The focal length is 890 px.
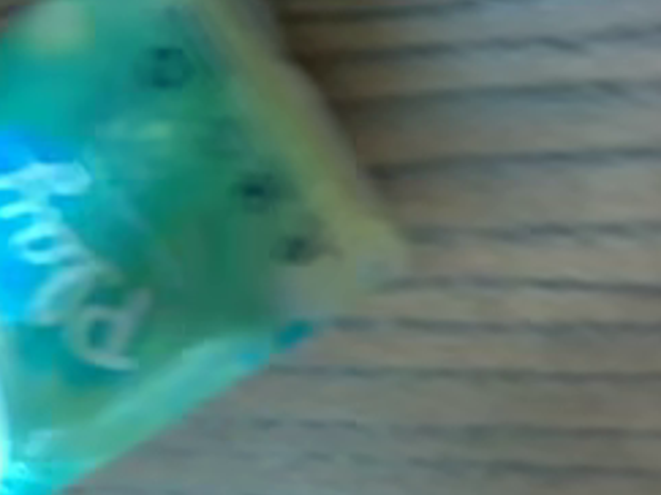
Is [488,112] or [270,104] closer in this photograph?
[270,104]

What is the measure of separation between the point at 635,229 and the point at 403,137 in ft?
0.113

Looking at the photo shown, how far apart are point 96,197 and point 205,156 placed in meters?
0.013

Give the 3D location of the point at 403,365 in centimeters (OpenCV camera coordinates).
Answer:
(1.1, 1.8, 13.7)

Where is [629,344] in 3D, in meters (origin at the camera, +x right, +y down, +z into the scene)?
(0.042, 0.014, 0.136)

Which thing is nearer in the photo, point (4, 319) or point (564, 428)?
point (4, 319)

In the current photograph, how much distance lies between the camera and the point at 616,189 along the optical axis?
0.130 meters

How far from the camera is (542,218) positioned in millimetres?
131

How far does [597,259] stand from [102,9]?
7.7 cm

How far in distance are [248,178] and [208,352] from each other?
0.021 metres

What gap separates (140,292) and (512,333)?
0.060 meters

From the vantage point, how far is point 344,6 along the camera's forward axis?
123 mm

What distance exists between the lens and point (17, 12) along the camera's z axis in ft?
0.402

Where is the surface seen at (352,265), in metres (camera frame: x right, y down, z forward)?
(0.002, 0.002, 0.103)

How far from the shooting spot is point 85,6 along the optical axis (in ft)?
0.315

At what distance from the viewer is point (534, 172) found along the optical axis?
0.130m

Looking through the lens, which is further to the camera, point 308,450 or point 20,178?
point 308,450

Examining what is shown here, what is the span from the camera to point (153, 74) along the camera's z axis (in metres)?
0.096

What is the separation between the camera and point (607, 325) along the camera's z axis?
0.135m

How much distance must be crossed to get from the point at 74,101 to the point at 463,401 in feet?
0.246

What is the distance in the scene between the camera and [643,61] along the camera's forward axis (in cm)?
12.6
